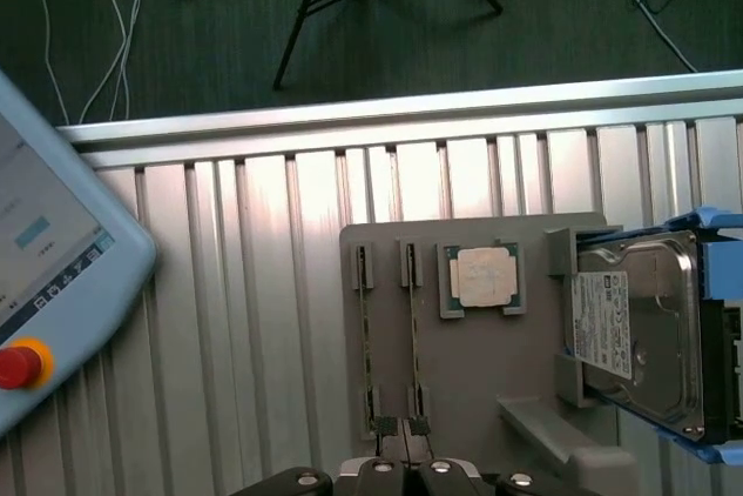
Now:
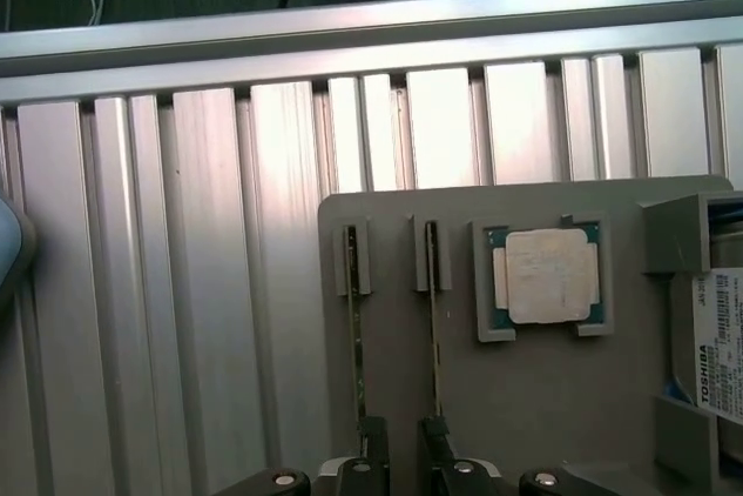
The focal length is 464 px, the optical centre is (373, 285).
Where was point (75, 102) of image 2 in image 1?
[181, 164]
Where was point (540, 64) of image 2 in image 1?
[483, 139]
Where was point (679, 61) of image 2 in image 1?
[572, 137]
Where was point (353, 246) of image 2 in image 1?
[363, 258]
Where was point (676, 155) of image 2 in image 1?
[571, 198]
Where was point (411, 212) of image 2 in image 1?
[398, 236]
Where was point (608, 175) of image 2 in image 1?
[527, 211]
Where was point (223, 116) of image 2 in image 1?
[277, 173]
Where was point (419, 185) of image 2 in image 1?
[404, 218]
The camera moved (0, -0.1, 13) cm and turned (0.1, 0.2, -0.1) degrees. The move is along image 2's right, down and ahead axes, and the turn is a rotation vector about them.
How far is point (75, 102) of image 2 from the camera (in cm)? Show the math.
In image 1: (181, 164)
Lens distortion: small
With the camera's turn undone = (181, 164) rotated by (-0.1, -0.2, 0.1) degrees = (179, 164)
Shift in x = 179 − 75 = 104 px
Pixels from centre = 179 − 373 = -194 px
Depth = (focal length × move right − pixels from centre × move ahead) ÷ shift = (464 × 0 − (-194) × 13) ÷ 104 = (0 − (-2522)) ÷ 104 = 2522 ÷ 104 = 24.2 cm
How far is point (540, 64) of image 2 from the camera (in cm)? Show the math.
In image 1: (483, 139)
Lens distortion: small
With the camera's turn undone = (483, 139) rotated by (-0.1, -0.2, 0.1) degrees = (481, 140)
Shift in y = 140 − 64 = 76 px
Pixels from centre = 140 − 285 = -145 px
Depth = (focal length × move down − pixels from centre × move ahead) ÷ shift = (464 × (-0.1) − (-145) × 13) ÷ 76 = (-46.4 − (-1885)) ÷ 76 = 1838.6 ÷ 76 = 24.2 cm
